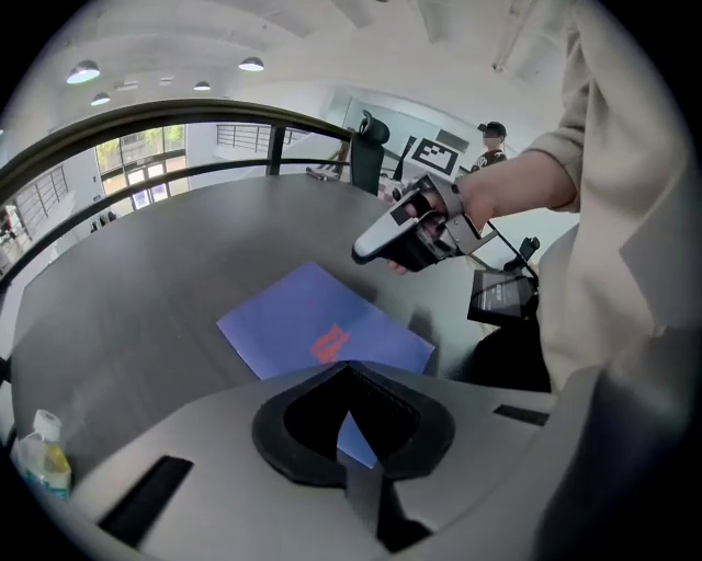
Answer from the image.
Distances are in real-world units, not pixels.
Distance, point (x=368, y=139) to point (x=269, y=369)? A rough figure will do. -> Just about 1.15 m.
Is it point (x=368, y=139) or point (x=415, y=227) that's closer to the camera? -> I'd say point (x=415, y=227).
what is distance of point (x=299, y=201) to the camera
A rough figure will do. -> About 0.49 m.
Please report the distance between the lens and point (x=430, y=249). A rough figure will do. -> It's about 0.23 m away.
How far does the camera sit from point (x=269, y=369)? A rough figure will do. -> Its depth is about 0.16 m.
